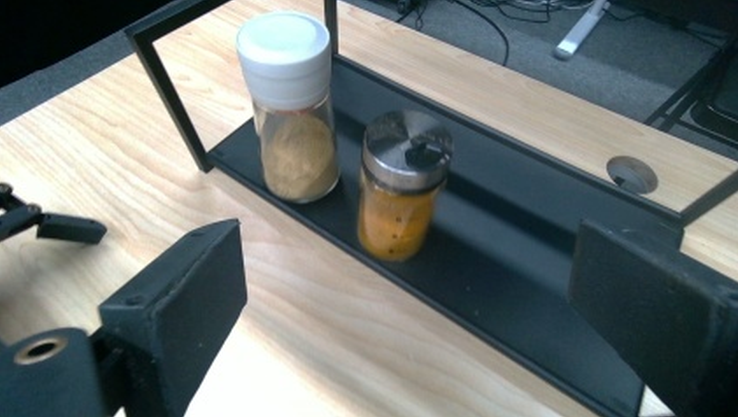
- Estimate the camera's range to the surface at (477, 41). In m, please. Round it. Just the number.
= 1.91
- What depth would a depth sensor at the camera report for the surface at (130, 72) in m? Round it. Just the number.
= 0.43
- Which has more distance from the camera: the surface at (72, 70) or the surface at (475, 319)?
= surface at (72, 70)
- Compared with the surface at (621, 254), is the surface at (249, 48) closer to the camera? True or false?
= False
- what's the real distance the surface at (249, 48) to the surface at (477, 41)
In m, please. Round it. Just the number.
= 1.95
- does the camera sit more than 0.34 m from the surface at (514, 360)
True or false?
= False
